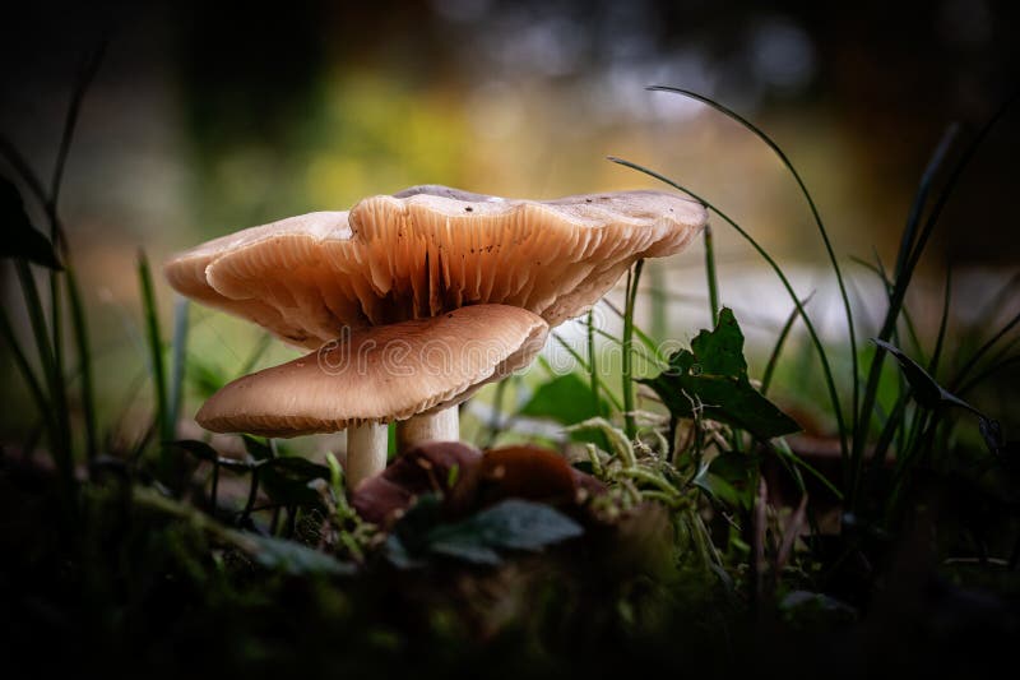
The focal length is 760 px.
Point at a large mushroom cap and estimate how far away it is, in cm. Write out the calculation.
Location: (434, 258)
Endpoints: (174, 285), (705, 220)
Apparent size = √((705 − 174)² + (285 − 220)²) = 535 px
Physical size ≈ 10.6 cm
Distance = focal length × physical size / apparent size = 760 × 10.6 / 535 = 15.1 cm
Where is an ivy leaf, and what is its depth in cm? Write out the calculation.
Location: (719, 384)
Endpoints: (675, 352), (786, 434)
Apparent size = √((786 − 675)² + (434 − 352)²) = 138 px
Physical size ≈ 2.4 cm
Distance = focal length × physical size / apparent size = 760 × 2.4 / 138 = 13.2 cm
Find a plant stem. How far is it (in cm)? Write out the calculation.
Location: (629, 350)
Endpoints: (627, 436), (634, 263)
Apparent size = √((634 − 627)² + (436 − 263)²) = 173 px
Physical size ≈ 3.7 cm
Distance = focal length × physical size / apparent size = 760 × 3.7 / 173 = 16.3 cm
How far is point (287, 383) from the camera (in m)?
0.13
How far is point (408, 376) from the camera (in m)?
0.13
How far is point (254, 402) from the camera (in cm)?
13.1
